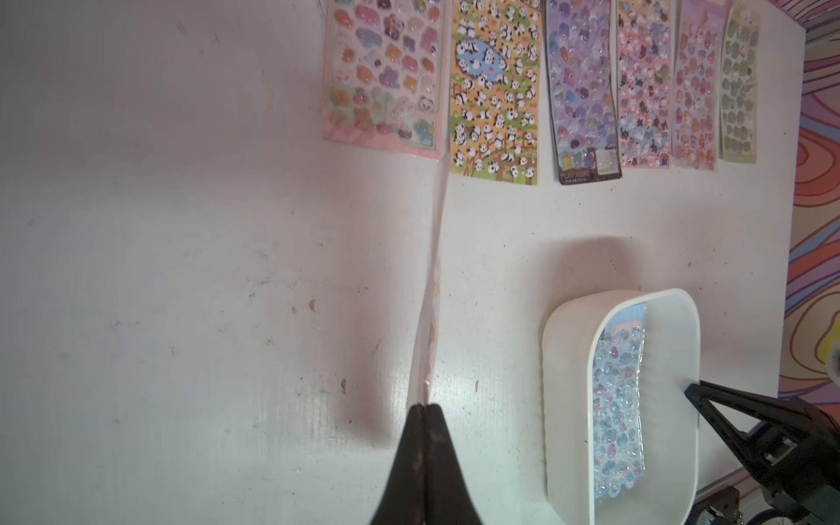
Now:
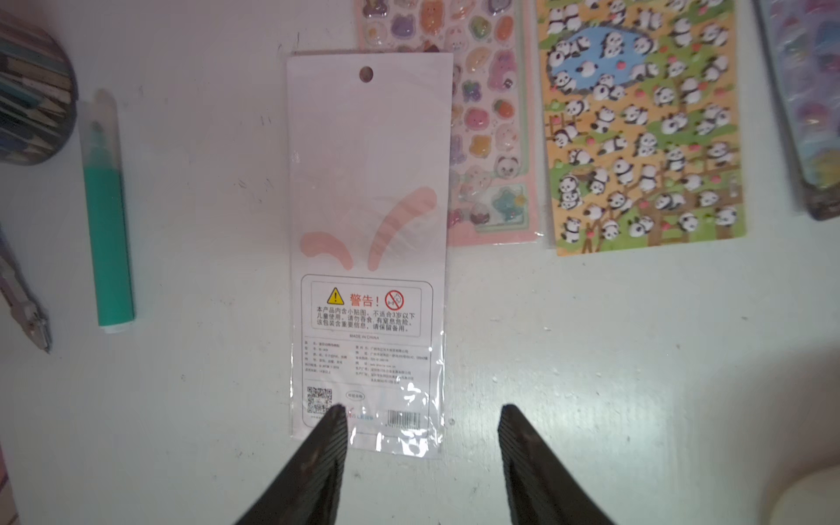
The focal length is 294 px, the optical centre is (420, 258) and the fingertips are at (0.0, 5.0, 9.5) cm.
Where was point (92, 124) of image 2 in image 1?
out of view
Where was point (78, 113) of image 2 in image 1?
out of view
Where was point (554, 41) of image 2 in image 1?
[460, 38]
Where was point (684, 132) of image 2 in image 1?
[516, 121]
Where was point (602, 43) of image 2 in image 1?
[484, 52]
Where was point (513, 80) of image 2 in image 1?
[436, 49]
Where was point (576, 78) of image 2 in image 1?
[469, 66]
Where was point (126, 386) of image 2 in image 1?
out of view
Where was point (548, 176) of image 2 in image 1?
[449, 120]
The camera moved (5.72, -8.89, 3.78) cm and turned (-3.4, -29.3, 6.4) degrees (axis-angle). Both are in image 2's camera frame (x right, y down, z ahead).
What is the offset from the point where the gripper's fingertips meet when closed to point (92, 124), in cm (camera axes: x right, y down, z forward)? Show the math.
Match in image 1: out of view, so can't triangulate
Depth ≈ 17.9 cm
Right of the camera ≈ -20.1 cm
Down from the camera ≈ -7.6 cm
From the fingertips = (right, down, depth) − fingertips = (-20.1, -7.6, 17.9) − (0.0, 5.0, 9.5) = (-20.1, -12.6, 8.4) cm
Between the fingers? no
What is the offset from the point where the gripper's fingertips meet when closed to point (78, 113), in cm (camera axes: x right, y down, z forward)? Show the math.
Match in image 1: out of view, so can't triangulate
Depth ≈ 17.7 cm
Right of the camera ≈ -20.7 cm
Down from the camera ≈ -8.2 cm
From the fingertips = (right, down, depth) − fingertips = (-20.7, -8.2, 17.7) − (0.0, 5.0, 9.5) = (-20.7, -13.2, 8.2) cm
Between the fingers? no
